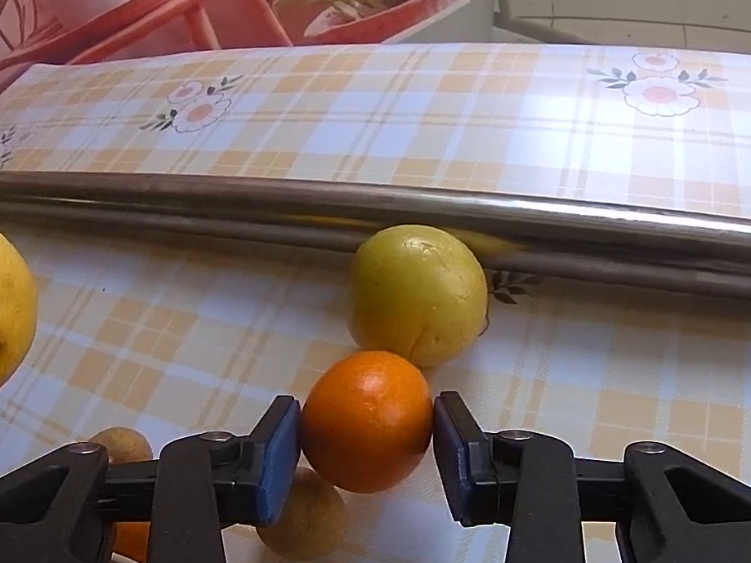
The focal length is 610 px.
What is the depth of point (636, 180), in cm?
23.6
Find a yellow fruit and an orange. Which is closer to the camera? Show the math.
Yellow fruit: at (419, 289), depth ≈ 18.1 cm
Orange: at (364, 422), depth ≈ 12.9 cm
Depths: 12.9 < 18.1
Answer: orange
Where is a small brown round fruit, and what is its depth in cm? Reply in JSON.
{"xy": [310, 529], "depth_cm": 15.7}
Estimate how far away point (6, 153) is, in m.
0.42
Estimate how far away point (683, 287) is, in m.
0.19
